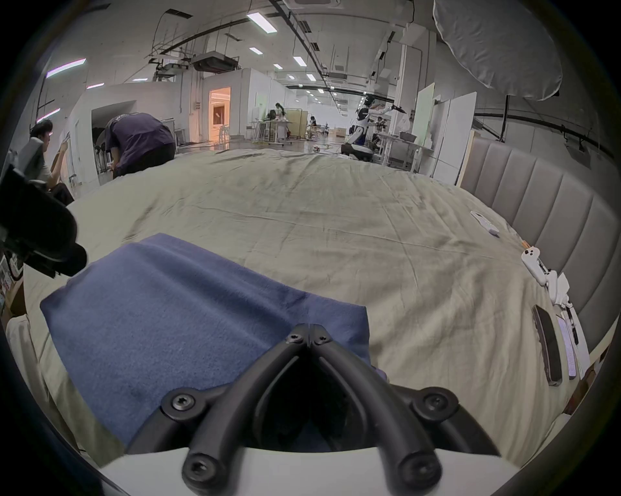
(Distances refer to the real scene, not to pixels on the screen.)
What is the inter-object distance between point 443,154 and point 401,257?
11.042 ft

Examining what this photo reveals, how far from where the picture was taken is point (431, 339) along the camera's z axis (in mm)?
135

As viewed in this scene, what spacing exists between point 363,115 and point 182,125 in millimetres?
6267

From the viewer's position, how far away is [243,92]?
15.253ft

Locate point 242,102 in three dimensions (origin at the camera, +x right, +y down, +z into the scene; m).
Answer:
(-2.434, -5.195, 4.883)

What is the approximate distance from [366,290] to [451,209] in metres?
0.48

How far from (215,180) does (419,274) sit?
47.6 cm

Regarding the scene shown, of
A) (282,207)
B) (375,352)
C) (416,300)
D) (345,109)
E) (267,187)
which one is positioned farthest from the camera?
(345,109)

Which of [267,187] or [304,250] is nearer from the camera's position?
[304,250]

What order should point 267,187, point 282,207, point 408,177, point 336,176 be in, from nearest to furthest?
point 282,207, point 267,187, point 336,176, point 408,177

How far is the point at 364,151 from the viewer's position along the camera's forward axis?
11.268 feet

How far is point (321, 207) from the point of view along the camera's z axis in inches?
12.67

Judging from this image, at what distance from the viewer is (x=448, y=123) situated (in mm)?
2042

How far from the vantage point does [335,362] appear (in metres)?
0.07

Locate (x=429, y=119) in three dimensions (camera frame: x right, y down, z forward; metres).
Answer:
(2.281, -2.495, 2.475)

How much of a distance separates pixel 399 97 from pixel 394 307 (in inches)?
237.96

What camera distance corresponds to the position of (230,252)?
20.2 centimetres

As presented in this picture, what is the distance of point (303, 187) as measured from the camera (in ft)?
1.31

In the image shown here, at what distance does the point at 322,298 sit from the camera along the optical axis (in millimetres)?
153

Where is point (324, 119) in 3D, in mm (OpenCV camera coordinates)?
(491, -4632, 5531)

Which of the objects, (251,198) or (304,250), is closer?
(304,250)

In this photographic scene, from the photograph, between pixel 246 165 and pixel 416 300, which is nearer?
pixel 416 300

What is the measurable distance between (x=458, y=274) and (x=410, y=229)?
0.12m
